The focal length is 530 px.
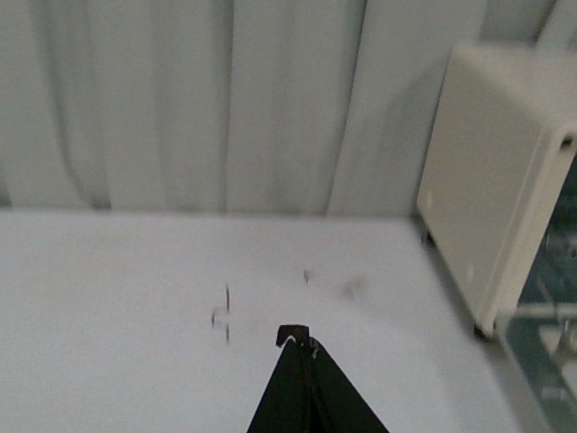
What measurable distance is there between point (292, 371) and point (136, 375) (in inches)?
14.39

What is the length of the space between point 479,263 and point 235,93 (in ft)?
0.900

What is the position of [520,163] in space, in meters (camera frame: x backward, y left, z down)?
(-0.394, -0.165, -0.038)

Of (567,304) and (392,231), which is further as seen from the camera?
(392,231)

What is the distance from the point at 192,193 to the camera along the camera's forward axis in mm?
599

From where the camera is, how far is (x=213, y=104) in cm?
53.6

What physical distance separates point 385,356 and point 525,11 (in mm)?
347

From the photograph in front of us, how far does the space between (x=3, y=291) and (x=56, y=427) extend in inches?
7.06

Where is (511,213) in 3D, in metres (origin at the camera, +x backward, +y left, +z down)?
(-0.406, -0.163, -0.002)

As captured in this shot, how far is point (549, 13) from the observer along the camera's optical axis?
52.2 centimetres

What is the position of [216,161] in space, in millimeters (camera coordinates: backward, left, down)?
(-576, 78, -59)

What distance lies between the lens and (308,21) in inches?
19.34

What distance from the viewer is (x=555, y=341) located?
40.9 cm

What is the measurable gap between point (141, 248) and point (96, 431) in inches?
8.97

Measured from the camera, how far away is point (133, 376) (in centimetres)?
41.4

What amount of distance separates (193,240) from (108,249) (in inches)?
3.61

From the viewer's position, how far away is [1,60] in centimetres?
48.7

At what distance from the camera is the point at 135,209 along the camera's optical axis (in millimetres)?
604

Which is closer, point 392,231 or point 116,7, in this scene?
point 116,7

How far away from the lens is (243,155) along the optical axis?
0.569 meters
